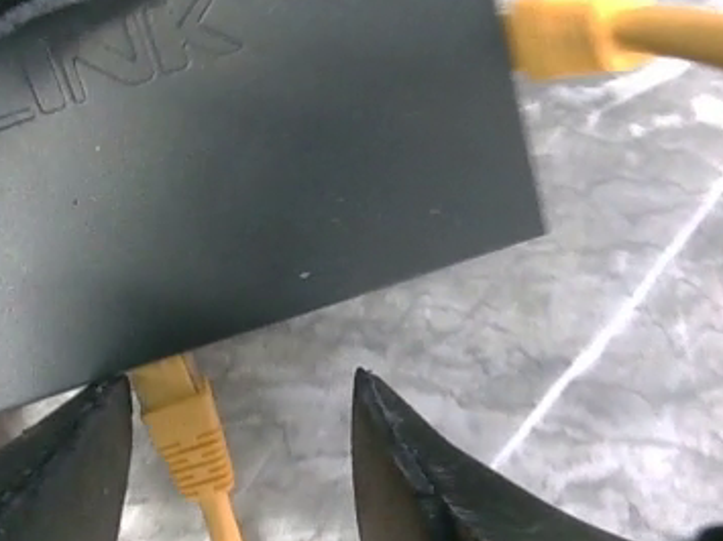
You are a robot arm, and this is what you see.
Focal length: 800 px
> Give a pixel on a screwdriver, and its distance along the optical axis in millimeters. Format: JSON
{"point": null, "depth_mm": null}
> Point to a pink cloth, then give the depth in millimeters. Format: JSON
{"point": null, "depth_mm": null}
